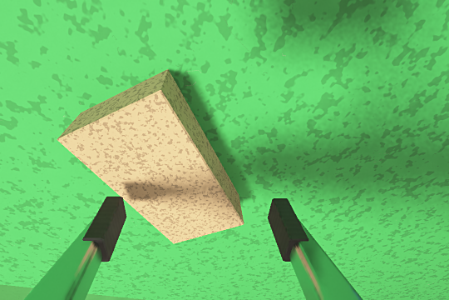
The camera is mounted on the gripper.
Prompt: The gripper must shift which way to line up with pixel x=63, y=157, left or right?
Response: Hmm, left.

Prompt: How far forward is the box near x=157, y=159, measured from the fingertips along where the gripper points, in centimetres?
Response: The box near x=157, y=159: 0.9 cm.

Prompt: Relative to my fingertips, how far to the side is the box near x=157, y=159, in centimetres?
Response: 2.2 cm left, roughly.

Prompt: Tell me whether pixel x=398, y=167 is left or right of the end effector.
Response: Right.

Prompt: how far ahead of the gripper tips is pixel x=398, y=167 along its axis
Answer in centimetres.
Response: Pixel x=398, y=167: 4.4 cm.

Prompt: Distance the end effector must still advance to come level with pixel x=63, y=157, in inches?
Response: 1.6 in or so.

